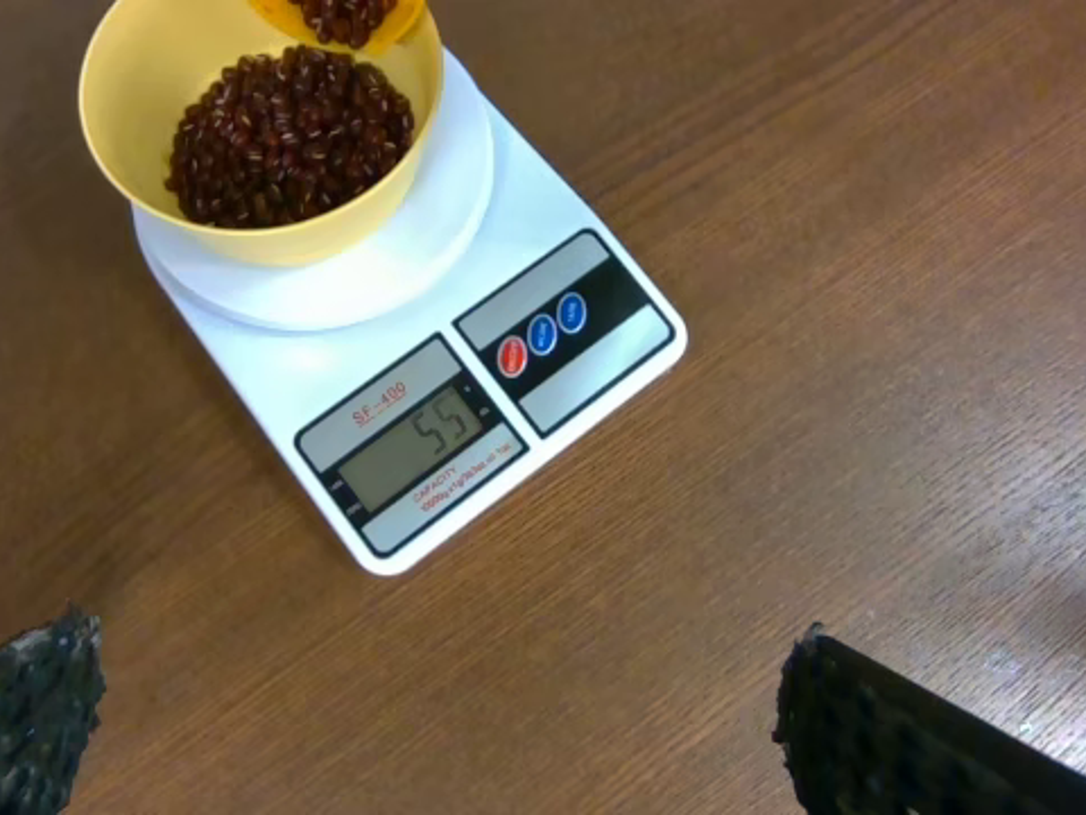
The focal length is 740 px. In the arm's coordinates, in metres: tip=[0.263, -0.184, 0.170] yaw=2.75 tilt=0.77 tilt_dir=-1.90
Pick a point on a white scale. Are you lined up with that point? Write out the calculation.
White scale: pixel (428, 358)
Going straight down, the gripper lands at: (473, 657)
Gap right in the picture ≈ -0.017 m
Gap up in the picture ≈ 0.106 m
Picture right, in the arm's axes = (cos(yaw), sin(yaw)) = (cos(2.75), sin(2.75)) = (-0.924, 0.382)
Picture up, in the arm's axes = (-sin(yaw), cos(yaw)) = (-0.382, -0.924)
Move = gap right × picture right + gap up × picture up = -0.017 × (-0.924, 0.382) + 0.106 × (-0.382, -0.924) = (-0.025, -0.104) m
Target = tip + move = (0.263, -0.184) + (-0.025, -0.104) = (0.238, -0.288) m
Distance to move = √((-0.025)² + (-0.104)²) = 0.107 m
Lined up (within 0.02 m)? 0.107 ≥ 0.02, so no
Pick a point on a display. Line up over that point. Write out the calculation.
Display: pixel (437, 429)
Going straight down, the gripper lands at: (473, 657)
Gap right in the picture ≈ -0.014 m
Gap up in the picture ≈ 0.080 m
Picture right, in the arm's axes = (cos(yaw), sin(yaw)) = (cos(2.75), sin(2.75)) = (-0.924, 0.382)
Picture up, in the arm's axes = (-sin(yaw), cos(yaw)) = (-0.382, -0.924)
Move = gap right × picture right + gap up × picture up = -0.014 × (-0.924, 0.382) + 0.080 × (-0.382, -0.924) = (-0.018, -0.079) m
Target = tip + move = (0.263, -0.184) + (-0.018, -0.079) = (0.245, -0.263) m
Distance to move = √((-0.018)² + (-0.079)²) = 0.081 m
Lined up before moving (within 0.02 m)? 0.081 ≥ 0.02, so no
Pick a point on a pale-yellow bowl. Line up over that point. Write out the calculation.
Pale-yellow bowl: pixel (166, 44)
Going straight down, the gripper lands at: (473, 657)
Gap right in the picture ≈ -0.110 m
Gap up in the picture ≈ 0.209 m
Picture right, in the arm's axes = (cos(yaw), sin(yaw)) = (cos(2.75), sin(2.75)) = (-0.924, 0.382)
Picture up, in the arm's axes = (-sin(yaw), cos(yaw)) = (-0.382, -0.924)
Move = gap right × picture right + gap up × picture up = -0.110 × (-0.924, 0.382) + 0.209 × (-0.382, -0.924) = (0.022, -0.235) m
Target = tip + move = (0.263, -0.184) + (0.022, -0.235) = (0.285, -0.419) m
Distance to move = √(0.022² + (-0.235)²) = 0.236 m
Lined up before moving (within 0.02 m)? 0.236 ≥ 0.02, so no
